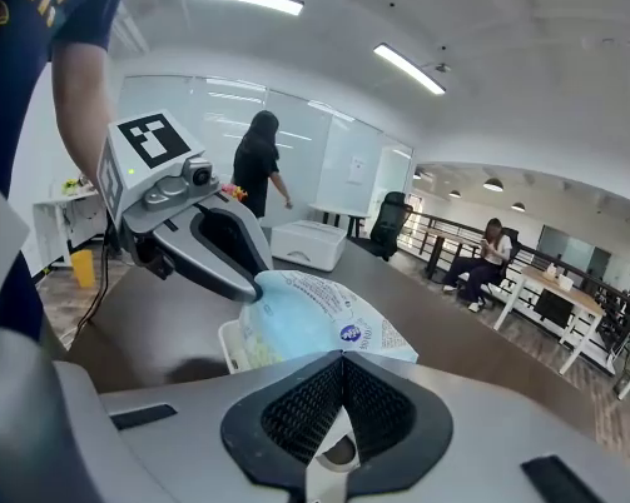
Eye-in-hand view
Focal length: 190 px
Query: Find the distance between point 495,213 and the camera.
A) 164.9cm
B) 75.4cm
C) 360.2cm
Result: C
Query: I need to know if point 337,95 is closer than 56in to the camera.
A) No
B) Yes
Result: A
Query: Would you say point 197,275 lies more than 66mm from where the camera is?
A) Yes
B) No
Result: A
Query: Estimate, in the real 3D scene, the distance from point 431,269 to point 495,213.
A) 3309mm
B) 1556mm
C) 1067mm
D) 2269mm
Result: A
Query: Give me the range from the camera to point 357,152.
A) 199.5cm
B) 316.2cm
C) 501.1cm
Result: B
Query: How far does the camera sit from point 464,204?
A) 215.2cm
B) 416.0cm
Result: B
